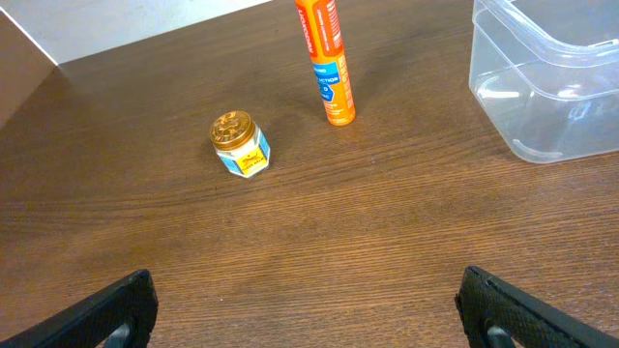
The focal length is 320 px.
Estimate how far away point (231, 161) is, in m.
0.276
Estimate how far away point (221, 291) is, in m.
0.231
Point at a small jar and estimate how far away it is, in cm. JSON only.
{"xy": [237, 136], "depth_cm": 26.1}
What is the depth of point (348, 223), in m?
0.239
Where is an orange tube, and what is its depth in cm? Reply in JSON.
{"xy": [334, 77], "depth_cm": 26.5}
